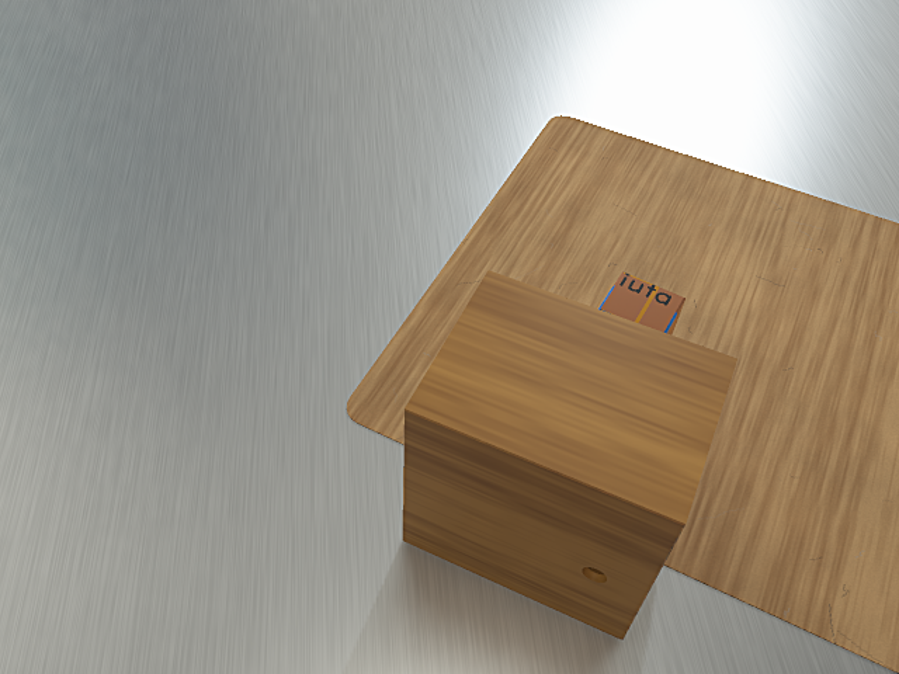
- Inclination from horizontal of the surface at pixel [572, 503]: 90 deg
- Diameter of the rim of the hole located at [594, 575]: 9 mm
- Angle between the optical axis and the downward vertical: 40 deg
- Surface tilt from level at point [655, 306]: 0 deg
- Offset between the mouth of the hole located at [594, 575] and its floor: 3 mm
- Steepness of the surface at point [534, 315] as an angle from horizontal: 0 deg
